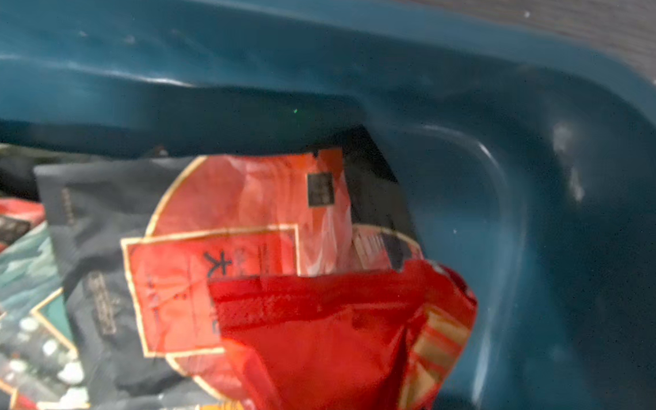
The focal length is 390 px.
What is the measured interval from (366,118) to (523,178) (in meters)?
0.059

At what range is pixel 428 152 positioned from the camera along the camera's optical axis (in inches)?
5.34

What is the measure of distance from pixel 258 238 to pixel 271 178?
0.016 m

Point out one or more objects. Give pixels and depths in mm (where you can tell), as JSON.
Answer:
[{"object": "crumpled red tea bag", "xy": [332, 341]}, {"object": "dozen tea bags", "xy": [153, 264], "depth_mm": 115}]

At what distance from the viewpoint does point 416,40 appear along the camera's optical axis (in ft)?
0.236

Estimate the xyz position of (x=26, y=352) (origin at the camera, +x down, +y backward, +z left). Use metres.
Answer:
(0.040, -0.121, 0.088)

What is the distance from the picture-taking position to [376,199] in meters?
0.119

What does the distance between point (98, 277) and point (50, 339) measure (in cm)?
2.4

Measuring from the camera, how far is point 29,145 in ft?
0.453

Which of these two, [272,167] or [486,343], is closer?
[272,167]

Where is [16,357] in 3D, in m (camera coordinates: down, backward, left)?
(0.042, -0.122, 0.091)

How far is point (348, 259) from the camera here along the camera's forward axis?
115 mm

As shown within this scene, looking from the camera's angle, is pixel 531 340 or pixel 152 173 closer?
pixel 152 173

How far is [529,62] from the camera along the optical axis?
0.072m

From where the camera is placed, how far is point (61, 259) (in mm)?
117

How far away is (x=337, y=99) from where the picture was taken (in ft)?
0.430
